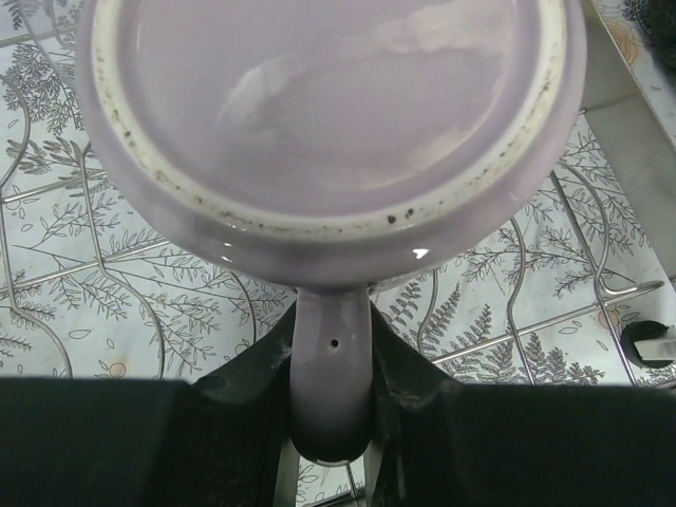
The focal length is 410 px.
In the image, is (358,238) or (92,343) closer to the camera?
(358,238)

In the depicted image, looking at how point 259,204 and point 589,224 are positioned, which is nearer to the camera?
point 259,204

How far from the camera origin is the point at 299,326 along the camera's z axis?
0.089 meters

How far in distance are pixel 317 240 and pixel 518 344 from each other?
0.568 ft

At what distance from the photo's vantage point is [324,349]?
88 mm

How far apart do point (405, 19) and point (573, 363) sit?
19.3 cm

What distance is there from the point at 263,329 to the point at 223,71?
6.5cm

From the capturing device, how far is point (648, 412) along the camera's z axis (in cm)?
3.2

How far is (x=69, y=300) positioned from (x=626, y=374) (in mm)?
291

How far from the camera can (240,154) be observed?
0.073 metres

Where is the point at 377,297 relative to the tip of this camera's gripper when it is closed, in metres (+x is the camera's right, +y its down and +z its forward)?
(0.023, 0.001, 0.065)

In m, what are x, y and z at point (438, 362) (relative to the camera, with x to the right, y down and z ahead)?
(0.021, 0.023, 0.090)

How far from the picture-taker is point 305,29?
0.076m

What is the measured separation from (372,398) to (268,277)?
0.038 metres

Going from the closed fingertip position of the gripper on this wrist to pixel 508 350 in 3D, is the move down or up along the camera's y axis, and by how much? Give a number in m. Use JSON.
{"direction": "down", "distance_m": 0.027}

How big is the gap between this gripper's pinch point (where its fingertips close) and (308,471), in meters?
0.097

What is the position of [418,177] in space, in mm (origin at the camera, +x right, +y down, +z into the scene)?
(13, -14, 71)

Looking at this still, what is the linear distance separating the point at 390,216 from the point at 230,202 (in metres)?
0.028

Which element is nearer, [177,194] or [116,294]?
[177,194]

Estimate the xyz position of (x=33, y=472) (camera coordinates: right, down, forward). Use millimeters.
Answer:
(-24, 17, 32)

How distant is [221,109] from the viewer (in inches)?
2.93

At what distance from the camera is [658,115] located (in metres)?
0.234

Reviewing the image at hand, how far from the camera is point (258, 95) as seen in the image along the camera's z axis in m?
0.074

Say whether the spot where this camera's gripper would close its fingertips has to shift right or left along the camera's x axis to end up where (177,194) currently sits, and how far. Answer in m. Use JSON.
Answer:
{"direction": "left", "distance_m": 0.025}

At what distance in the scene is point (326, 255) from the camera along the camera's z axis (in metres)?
0.071
